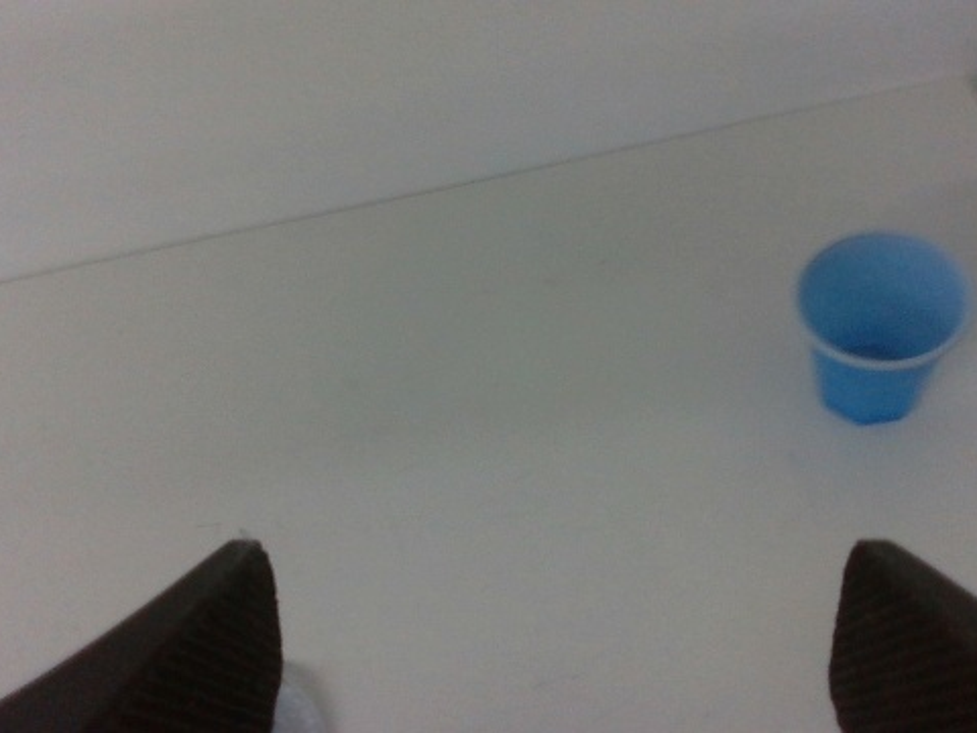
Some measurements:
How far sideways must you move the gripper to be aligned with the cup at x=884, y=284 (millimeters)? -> right: 164 millimeters
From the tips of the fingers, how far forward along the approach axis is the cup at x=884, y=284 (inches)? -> 12.1 inches
